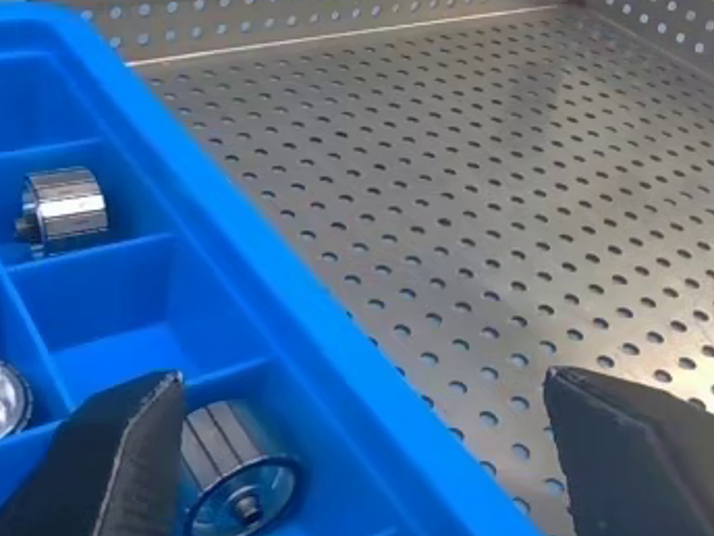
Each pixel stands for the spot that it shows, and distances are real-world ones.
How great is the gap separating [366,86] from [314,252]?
15.7 cm

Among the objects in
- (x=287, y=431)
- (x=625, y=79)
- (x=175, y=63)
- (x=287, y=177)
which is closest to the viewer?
(x=287, y=431)

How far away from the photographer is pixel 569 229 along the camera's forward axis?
370mm

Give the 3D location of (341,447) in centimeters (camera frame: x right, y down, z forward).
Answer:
(-0.4, 4.1, 18.6)

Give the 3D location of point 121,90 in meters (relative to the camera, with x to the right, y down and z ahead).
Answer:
(-0.078, -0.059, 0.269)

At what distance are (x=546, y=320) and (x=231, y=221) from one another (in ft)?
0.47

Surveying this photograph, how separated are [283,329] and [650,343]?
0.17m

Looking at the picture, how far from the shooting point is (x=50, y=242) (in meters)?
0.25

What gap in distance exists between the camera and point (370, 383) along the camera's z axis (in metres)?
0.19

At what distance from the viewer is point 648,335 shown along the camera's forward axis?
12.71 inches

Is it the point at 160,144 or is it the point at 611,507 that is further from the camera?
the point at 160,144

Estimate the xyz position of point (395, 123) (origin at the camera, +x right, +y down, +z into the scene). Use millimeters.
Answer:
(18, -72, 416)

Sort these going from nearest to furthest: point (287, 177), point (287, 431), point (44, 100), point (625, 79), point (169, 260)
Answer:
point (287, 431), point (169, 260), point (44, 100), point (287, 177), point (625, 79)

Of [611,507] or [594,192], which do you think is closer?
[611,507]

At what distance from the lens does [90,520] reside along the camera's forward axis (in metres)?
0.07

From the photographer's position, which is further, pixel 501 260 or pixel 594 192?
pixel 594 192

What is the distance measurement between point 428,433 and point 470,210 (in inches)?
7.88

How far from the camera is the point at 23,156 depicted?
256mm

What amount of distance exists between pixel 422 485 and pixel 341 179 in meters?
0.21

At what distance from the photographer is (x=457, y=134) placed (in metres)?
0.42

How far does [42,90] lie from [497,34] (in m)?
0.33

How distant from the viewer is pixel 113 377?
23.0cm

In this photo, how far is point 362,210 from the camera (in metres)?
0.35
